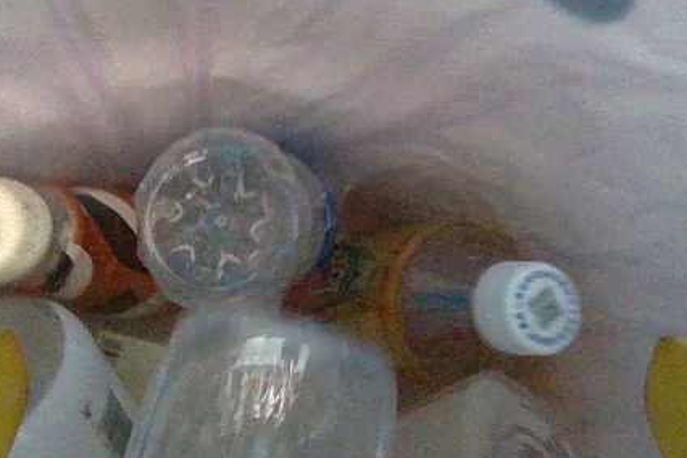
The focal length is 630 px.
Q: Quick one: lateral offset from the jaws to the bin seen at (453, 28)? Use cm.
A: About 3.7 cm to the right, I think.
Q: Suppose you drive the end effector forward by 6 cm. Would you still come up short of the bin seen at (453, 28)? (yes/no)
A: Yes.
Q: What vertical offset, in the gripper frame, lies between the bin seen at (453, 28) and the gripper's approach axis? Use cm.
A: About 1.5 cm up.
